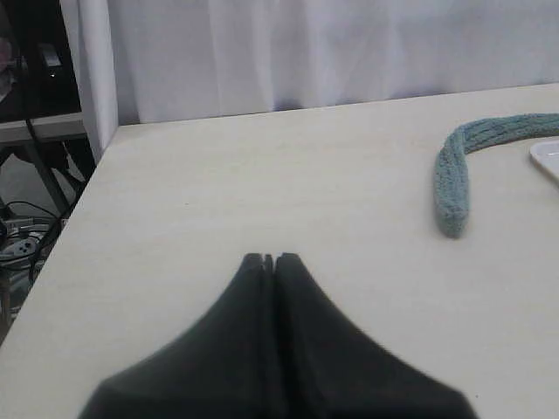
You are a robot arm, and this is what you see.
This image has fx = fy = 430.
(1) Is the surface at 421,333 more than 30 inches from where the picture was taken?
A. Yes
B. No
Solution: B.
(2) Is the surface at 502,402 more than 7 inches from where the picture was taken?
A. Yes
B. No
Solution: A.
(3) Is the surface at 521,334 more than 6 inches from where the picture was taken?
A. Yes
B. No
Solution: A.
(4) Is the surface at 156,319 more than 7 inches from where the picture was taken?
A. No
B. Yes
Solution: B.
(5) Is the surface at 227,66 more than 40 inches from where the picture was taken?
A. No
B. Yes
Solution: A.
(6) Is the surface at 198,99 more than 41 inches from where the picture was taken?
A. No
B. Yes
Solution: A.
